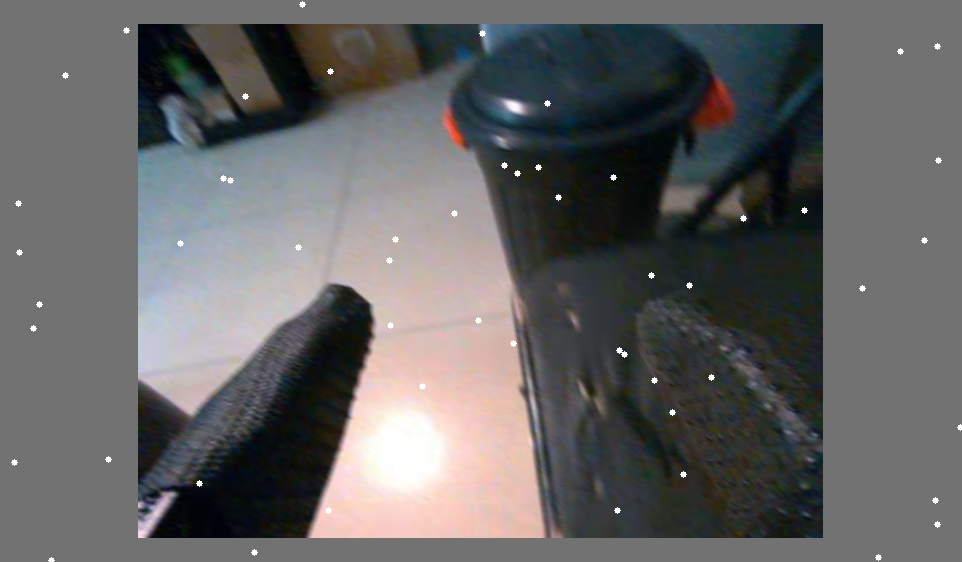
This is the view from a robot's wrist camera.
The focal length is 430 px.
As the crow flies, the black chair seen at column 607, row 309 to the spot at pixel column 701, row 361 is thirteen inches.
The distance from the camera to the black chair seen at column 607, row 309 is sixteen inches.
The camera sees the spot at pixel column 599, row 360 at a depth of fifteen inches.
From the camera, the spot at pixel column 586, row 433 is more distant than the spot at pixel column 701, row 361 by ten inches.
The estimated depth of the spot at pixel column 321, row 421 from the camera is three inches.
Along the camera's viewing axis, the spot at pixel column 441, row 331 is thirty-five inches out.
